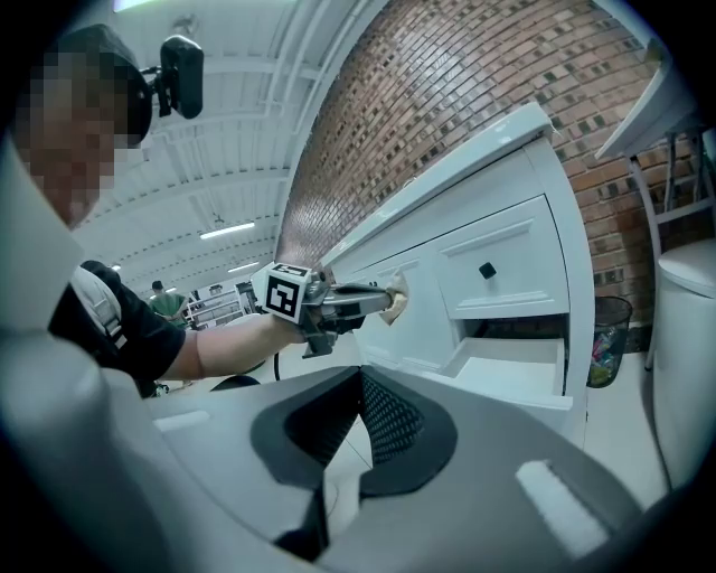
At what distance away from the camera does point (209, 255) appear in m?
3.856

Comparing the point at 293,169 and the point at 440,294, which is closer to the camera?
the point at 440,294

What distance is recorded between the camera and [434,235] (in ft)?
1.333

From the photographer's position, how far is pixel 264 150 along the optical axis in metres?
2.053

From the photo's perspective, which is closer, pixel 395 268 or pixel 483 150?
pixel 483 150

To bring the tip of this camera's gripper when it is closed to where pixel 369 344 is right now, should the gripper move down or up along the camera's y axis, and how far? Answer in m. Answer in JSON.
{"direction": "down", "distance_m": 0.264}

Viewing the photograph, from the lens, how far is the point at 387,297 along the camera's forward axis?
254 millimetres

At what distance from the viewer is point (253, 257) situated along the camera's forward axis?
4731 mm

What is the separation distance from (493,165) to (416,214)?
0.224m

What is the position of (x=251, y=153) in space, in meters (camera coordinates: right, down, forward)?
(-1.720, -2.076, 2.017)

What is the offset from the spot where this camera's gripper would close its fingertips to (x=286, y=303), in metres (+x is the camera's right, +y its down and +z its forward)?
(-0.096, -0.025, 0.122)

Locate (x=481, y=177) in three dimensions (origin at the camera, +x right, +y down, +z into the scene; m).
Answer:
(0.250, -0.219, 0.267)

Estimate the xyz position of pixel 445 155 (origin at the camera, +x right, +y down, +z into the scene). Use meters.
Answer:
(0.435, -0.650, 0.672)

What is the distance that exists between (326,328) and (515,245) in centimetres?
39.1

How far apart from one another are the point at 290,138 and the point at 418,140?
232.0 centimetres

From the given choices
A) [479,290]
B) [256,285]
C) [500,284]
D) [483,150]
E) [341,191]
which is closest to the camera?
[483,150]

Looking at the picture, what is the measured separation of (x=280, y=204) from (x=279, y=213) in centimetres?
38.8

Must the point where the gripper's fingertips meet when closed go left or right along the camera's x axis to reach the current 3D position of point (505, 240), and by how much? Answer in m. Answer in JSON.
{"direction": "right", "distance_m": 0.300}

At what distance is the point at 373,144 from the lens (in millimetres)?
1016

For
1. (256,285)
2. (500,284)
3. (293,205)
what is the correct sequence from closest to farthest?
(500,284), (293,205), (256,285)

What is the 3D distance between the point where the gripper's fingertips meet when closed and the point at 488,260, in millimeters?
370

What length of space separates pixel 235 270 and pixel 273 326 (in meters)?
5.652

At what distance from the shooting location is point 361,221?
1408 mm

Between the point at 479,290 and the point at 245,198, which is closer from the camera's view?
the point at 479,290

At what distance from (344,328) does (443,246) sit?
1.012ft

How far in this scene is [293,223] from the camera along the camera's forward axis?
3110 millimetres

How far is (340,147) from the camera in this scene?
4.288 ft
